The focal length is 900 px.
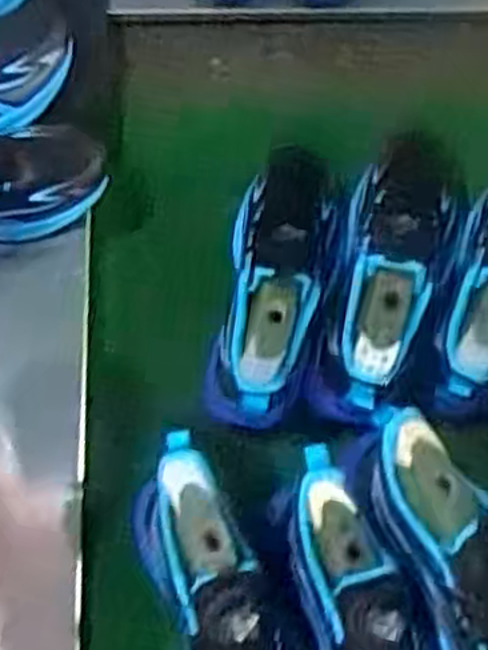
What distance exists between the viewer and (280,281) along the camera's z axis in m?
0.704

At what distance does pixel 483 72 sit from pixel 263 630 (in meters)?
0.595

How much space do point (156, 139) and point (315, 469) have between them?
0.393 metres

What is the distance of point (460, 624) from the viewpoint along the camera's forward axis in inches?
26.28

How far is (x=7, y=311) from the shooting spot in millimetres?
782

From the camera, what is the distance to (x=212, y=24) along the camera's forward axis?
3.018ft

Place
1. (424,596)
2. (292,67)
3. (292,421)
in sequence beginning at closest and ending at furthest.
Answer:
(424,596)
(292,421)
(292,67)

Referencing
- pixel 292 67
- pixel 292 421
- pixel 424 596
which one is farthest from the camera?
pixel 292 67

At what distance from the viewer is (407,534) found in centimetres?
67.4

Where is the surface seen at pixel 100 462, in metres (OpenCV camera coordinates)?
(-0.130, 0.124, 0.801)

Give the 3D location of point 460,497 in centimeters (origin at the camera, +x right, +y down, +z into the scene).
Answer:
(15.4, 12.5, 66.3)

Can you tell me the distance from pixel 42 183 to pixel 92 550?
318 mm

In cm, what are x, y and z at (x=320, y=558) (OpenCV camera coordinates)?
(5.3, 16.6, 64.3)

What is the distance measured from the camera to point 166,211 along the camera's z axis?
858 mm

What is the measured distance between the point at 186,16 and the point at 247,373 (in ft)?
1.359

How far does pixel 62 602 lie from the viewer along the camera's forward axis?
28.31 inches

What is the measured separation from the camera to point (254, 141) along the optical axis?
90.2 cm

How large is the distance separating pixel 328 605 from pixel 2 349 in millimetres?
347

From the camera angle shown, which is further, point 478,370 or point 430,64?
point 430,64

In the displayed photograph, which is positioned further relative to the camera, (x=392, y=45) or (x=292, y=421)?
(x=392, y=45)

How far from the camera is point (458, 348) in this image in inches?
28.27

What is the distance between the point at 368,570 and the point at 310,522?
2.11 inches
